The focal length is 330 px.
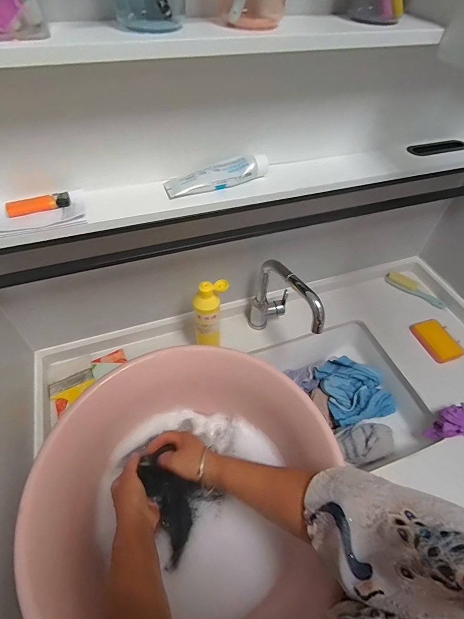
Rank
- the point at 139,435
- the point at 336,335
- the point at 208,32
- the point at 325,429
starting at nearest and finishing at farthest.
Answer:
the point at 208,32, the point at 325,429, the point at 139,435, the point at 336,335

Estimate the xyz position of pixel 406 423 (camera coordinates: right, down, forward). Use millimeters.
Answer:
(401, 262, 763)

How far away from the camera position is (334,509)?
35.3cm

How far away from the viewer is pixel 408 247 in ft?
3.370

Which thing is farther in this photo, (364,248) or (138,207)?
(364,248)

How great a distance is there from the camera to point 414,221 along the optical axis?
962 mm

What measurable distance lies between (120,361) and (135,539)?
1.313ft

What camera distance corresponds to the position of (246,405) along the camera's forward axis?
2.035 feet

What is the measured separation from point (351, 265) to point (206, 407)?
753 mm

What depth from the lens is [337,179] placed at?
0.669 meters

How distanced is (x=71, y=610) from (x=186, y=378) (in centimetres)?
33.7

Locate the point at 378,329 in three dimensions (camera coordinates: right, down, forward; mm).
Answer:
(403, 54, 915)

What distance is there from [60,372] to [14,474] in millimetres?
241

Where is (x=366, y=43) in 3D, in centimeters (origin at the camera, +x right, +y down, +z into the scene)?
(18.7, -36.8, 46.0)

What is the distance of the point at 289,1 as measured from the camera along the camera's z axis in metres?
0.448

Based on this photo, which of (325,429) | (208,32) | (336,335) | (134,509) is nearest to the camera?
(208,32)

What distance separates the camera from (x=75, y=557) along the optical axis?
439 mm

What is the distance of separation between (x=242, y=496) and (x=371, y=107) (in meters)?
0.634

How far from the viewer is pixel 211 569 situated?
0.500 meters

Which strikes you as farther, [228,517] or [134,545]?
[228,517]

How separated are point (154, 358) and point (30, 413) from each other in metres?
0.268

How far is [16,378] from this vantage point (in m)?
0.618

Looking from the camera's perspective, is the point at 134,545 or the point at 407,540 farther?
the point at 134,545
